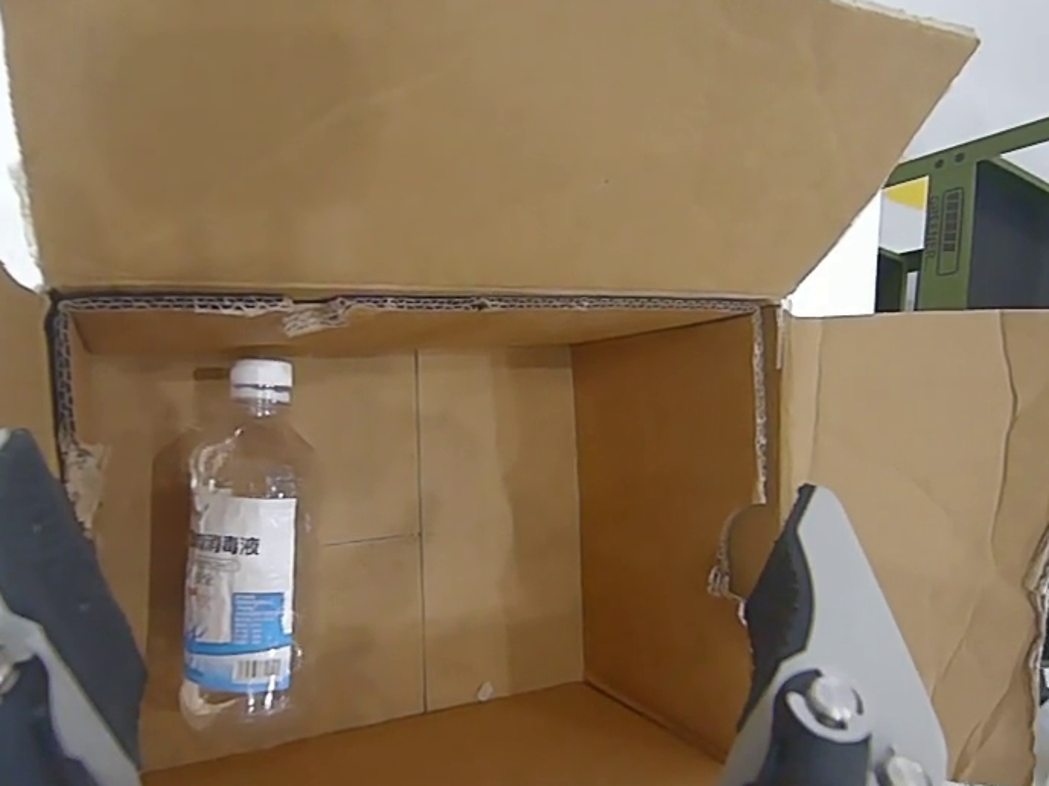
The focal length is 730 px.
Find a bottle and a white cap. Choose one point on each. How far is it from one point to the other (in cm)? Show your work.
Bottle: at (250, 480), depth ~ 34.5 cm
White cap: at (250, 373), depth ~ 34.6 cm
Offset across the image ~ 5.1 cm
Depth offset = 34.6 - 34.5 = 0.1 cm
Straight-line distance = sqrt(offset across the image**2 + depth offset**2) = sqrt(5.1**2 + 0.1**2) = 5.1 cm
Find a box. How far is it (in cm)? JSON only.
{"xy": [521, 183], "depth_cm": 23.3}
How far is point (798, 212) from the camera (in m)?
0.28
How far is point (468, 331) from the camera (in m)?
0.35
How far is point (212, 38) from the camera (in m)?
0.17
